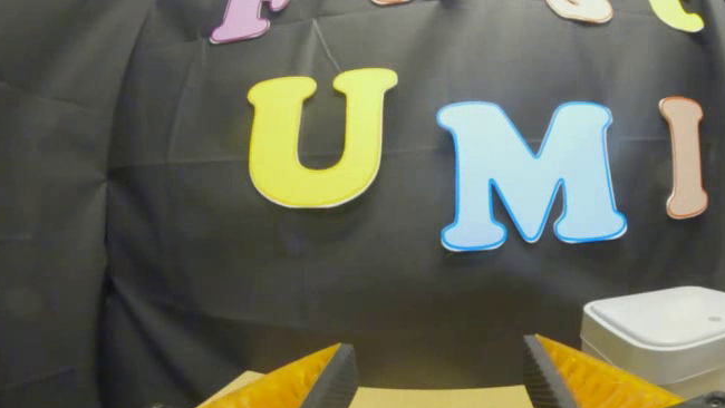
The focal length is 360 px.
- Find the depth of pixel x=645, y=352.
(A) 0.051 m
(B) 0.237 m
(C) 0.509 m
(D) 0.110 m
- (B) 0.237 m
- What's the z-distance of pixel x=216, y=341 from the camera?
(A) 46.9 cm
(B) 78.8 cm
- (B) 78.8 cm
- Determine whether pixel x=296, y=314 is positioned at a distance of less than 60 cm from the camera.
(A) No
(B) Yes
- (A) No
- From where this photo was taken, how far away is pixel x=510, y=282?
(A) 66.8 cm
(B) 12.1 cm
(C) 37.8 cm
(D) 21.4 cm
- (A) 66.8 cm
